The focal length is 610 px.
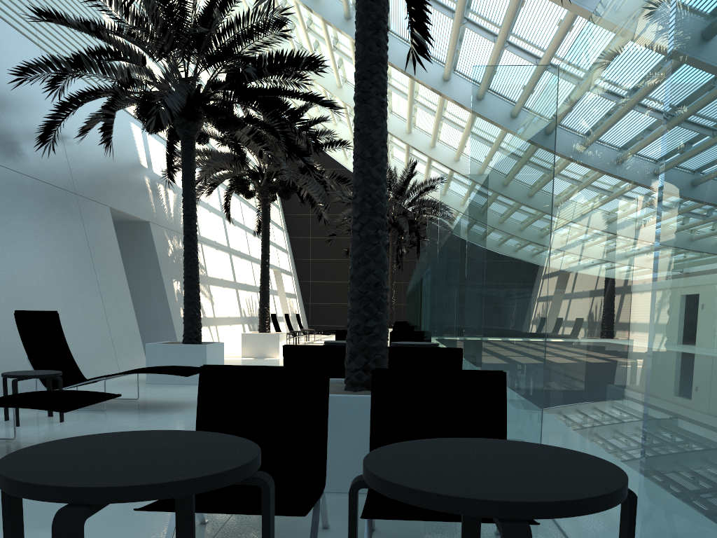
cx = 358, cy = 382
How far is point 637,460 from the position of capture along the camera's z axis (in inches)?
91.3

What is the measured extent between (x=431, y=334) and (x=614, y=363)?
22.7 ft

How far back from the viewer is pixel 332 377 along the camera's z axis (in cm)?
565

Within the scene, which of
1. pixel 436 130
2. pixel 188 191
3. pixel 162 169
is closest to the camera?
pixel 188 191

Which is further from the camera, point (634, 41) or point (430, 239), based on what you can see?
point (430, 239)

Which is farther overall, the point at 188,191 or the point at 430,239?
the point at 188,191

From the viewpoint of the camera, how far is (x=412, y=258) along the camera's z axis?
112 feet

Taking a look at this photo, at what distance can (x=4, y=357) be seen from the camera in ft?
26.3

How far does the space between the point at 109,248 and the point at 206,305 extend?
209 inches

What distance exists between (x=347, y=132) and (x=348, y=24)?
12242 mm

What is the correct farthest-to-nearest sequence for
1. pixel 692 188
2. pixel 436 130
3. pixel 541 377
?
pixel 436 130, pixel 541 377, pixel 692 188

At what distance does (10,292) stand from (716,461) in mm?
9254

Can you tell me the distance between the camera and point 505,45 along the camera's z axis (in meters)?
12.2

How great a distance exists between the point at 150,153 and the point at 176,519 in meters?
14.9

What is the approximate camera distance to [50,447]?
5.71 feet

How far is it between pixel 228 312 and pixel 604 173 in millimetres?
17158

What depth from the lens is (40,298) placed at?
9095 millimetres

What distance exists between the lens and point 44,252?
30.9ft

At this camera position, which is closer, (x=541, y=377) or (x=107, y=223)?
(x=541, y=377)

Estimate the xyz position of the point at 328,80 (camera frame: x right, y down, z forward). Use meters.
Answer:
(-1.03, -10.49, 21.18)

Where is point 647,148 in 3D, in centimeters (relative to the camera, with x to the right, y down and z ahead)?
(108, -88, 229)

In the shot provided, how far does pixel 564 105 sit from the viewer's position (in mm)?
3467

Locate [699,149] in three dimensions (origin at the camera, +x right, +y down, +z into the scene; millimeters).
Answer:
(535, -365, 957)
